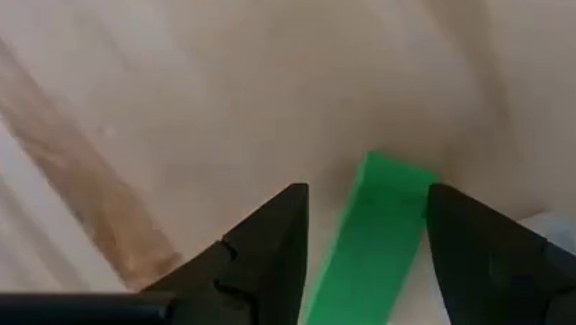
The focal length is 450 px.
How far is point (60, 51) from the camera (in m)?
0.106
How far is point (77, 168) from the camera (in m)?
0.111
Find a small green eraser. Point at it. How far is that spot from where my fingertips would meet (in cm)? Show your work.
Where the fingertips would meet: at (376, 206), depth ≈ 11.0 cm
Small green eraser: at (366, 252), depth ≈ 11.9 cm
Ahead = object depth - fingertip depth = 11.9 - 11.0 = 0.9 cm
Right of the fingertips ≈ -0.2 cm
Down from the fingertips ≈ 1.4 cm
Total distance = √(ahead² + right² + down²) = √(0.9² + (-0.2)² + 1.4²) = 1.7 cm
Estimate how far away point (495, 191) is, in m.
0.123
